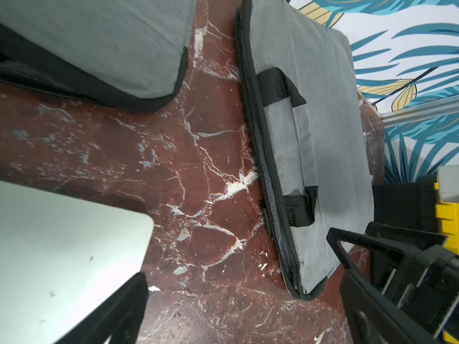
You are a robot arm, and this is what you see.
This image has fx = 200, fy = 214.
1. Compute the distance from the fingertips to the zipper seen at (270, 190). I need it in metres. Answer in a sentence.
The zipper seen at (270, 190) lies roughly 0.156 meters from the fingertips.
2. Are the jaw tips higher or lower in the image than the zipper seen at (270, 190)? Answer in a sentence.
The jaw tips are lower in the image.
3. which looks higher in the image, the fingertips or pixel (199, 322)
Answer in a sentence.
The fingertips are higher in the image.
